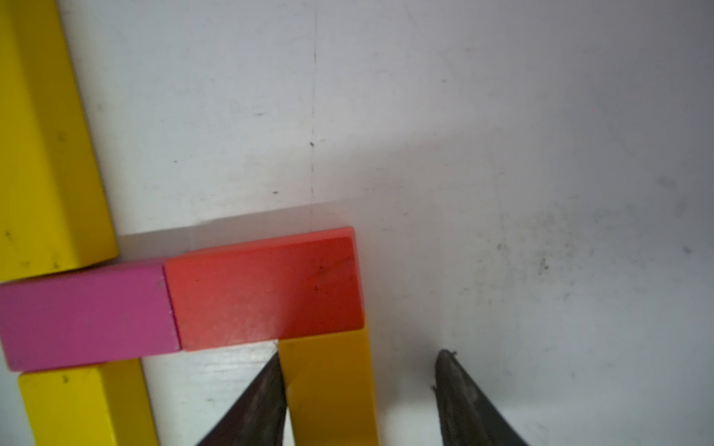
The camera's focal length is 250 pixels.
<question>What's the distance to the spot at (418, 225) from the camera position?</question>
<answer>It's 92mm away.</answer>
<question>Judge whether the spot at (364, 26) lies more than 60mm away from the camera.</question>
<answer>yes</answer>
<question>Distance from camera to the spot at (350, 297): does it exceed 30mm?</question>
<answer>yes</answer>
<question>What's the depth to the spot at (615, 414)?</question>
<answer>104mm.</answer>
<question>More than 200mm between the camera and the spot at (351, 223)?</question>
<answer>no</answer>
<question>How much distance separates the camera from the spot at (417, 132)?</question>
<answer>Approximately 88mm.</answer>
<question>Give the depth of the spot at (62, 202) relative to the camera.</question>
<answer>Around 77mm.</answer>
